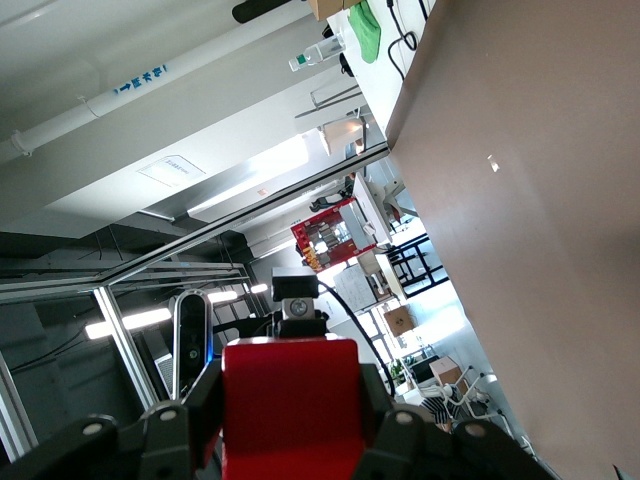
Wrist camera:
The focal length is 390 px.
| the point at [76, 34] z-depth | 228.0 cm. |
| farther from viewpoint the point at [536, 182] vs the point at [378, 30] | The point at [378, 30]. |
| the point at [167, 173] compared to the point at [429, 151], nearer | The point at [429, 151]. |
